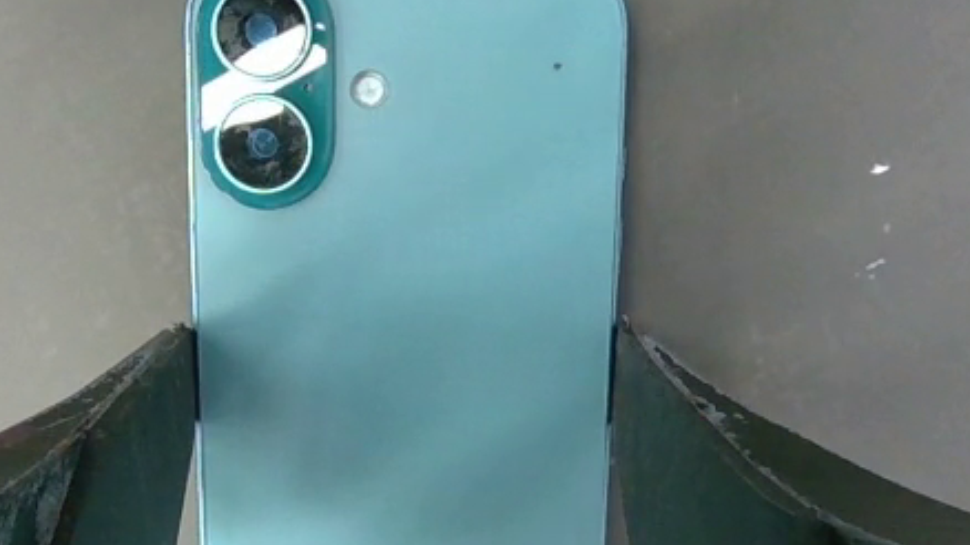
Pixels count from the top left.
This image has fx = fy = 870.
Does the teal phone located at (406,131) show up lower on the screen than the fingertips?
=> no
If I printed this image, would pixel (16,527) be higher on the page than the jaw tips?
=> no
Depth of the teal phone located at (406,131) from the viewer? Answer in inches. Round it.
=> about 6 inches
